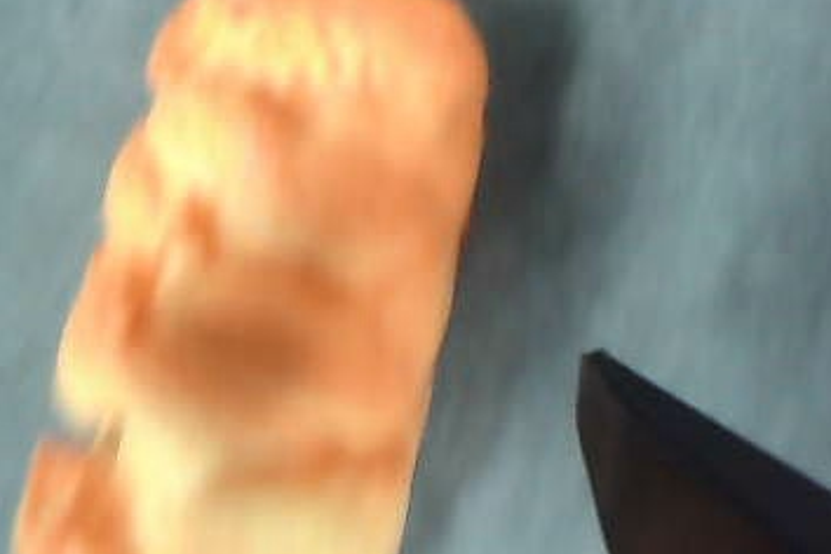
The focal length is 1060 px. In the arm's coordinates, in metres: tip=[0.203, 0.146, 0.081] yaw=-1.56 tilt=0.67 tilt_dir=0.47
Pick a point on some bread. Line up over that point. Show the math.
Bread: at (205, 552)
Going straight down, the gripper lands at: (324, 390)
Gap right in the image: about -0.017 m
Gap up in the image: about -0.022 m
Image right, in the arm's axes = (cos(yaw), sin(yaw)) = (cos(-1.56), sin(-1.56)) = (0.011, -1.000)
Image up, in the arm's axes = (-sin(yaw), cos(yaw)) = (1.000, 0.011)
Move = gap right * image right + gap up * image up = -0.017 * (0.011, -1.000) + (-0.022) * (1.000, 0.011) = (-0.022, 0.017) m
New position = tip + move = (0.203, 0.146) + (-0.022, 0.017) = (0.181, 0.163) m
Distance to move = sqrt((-0.022)^2 + 0.017^2) = 0.028 m
Lined up already (within 0.02 m)? 0.028 >= 0.02, so no
